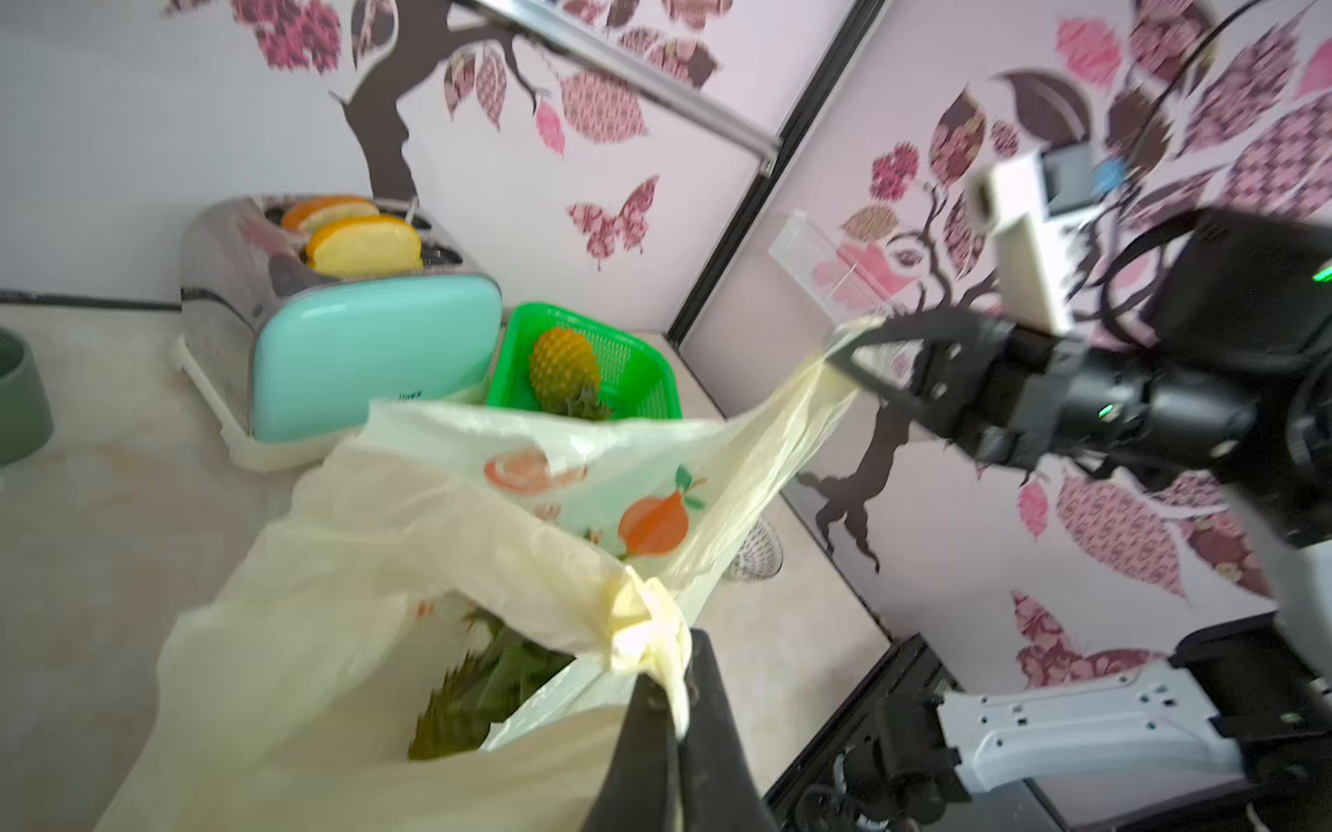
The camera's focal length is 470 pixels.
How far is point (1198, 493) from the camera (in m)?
0.55
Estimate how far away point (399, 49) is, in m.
0.51
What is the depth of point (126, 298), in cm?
51.9
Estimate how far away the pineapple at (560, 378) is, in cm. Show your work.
True size ≈ 9.7 cm
Edge pixels: (532, 386), (599, 368)
Size in the image = sqrt((599 - 532)^2 + (386 - 368)^2) = 69 px
Distance = focal length * true size / size in the image = 470 * 9.7 / 69 = 66.1 cm
